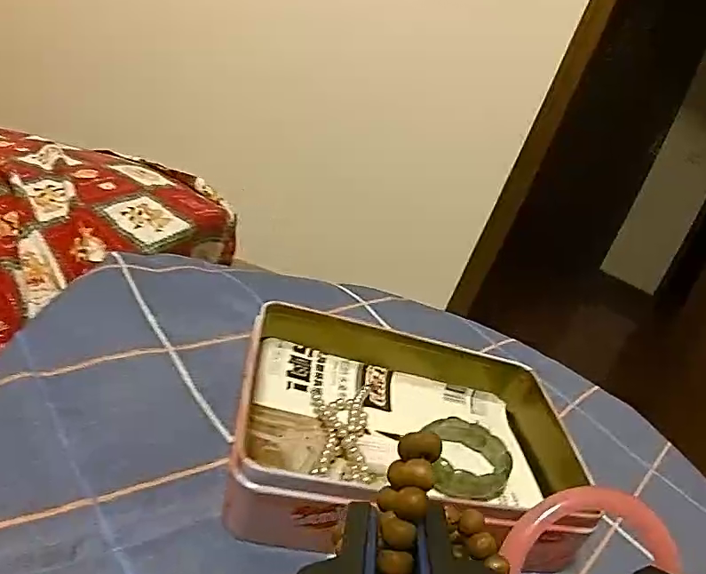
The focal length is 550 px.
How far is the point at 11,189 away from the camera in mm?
433

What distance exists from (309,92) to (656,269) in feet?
8.552

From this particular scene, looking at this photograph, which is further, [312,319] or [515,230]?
[515,230]

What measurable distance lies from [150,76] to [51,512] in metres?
1.431

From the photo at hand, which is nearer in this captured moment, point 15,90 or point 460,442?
point 460,442

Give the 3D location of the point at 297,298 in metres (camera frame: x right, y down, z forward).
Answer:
(-0.044, 0.009, 0.430)

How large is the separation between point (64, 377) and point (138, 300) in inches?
3.60

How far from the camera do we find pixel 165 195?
57.8 cm

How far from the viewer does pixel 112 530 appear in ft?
0.673

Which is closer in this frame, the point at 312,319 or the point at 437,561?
the point at 437,561

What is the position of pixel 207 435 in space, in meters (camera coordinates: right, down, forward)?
(-0.080, 0.078, 0.280)

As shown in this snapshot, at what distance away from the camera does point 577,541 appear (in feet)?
0.822

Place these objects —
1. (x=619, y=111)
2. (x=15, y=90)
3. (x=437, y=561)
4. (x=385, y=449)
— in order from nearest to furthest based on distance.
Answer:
(x=437, y=561) → (x=385, y=449) → (x=15, y=90) → (x=619, y=111)

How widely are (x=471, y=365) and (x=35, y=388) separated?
0.281 meters

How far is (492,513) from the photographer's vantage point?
235 mm

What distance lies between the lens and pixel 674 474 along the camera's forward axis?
14.89 inches

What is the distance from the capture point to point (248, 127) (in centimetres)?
141.7

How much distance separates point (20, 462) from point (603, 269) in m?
3.325

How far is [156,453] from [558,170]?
299.5 cm

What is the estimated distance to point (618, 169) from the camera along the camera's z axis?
282.0 cm

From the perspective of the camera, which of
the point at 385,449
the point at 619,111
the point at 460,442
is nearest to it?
the point at 385,449

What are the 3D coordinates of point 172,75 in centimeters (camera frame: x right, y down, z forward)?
(-49.4, -59.2, 137.3)

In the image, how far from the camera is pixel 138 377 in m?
0.295
